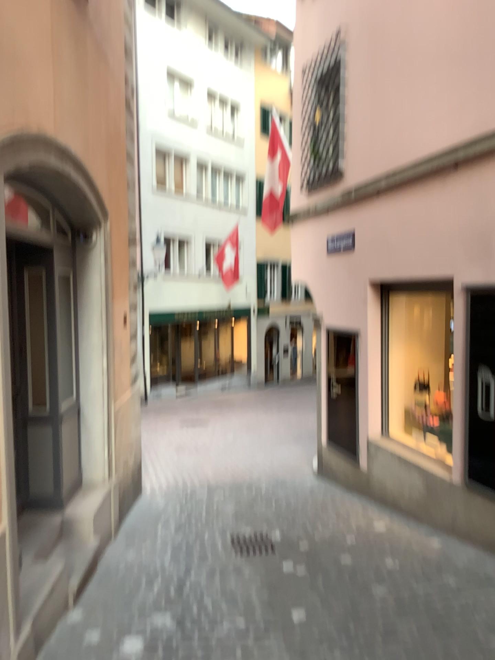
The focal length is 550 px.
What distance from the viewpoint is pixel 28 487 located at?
14.2ft

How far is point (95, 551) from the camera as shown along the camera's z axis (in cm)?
435

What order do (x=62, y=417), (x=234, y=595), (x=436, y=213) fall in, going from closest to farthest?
(x=234, y=595) → (x=62, y=417) → (x=436, y=213)

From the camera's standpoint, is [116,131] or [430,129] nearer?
[430,129]

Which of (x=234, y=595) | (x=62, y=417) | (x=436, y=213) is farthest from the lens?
(x=436, y=213)

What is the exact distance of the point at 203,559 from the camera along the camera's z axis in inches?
178

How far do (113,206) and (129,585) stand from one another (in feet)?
10.3

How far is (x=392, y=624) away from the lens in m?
3.37

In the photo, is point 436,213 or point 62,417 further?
point 436,213

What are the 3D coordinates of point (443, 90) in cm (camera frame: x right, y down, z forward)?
(160, -195, 450)

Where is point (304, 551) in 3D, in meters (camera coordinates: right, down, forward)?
(0.48, 1.91, 4.69)

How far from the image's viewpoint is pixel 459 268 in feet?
14.9

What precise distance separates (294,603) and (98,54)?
443 cm

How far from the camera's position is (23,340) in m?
4.32

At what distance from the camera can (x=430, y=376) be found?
488 centimetres

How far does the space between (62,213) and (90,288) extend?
817mm

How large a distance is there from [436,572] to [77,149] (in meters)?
4.14

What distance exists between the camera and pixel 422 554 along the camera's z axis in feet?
14.8

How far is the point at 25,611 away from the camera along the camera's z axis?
2.95 m

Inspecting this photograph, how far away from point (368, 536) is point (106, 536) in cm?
233

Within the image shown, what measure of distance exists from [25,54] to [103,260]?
2.16 m

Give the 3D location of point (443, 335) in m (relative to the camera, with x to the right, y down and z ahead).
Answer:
(1.69, 0.06, 4.75)
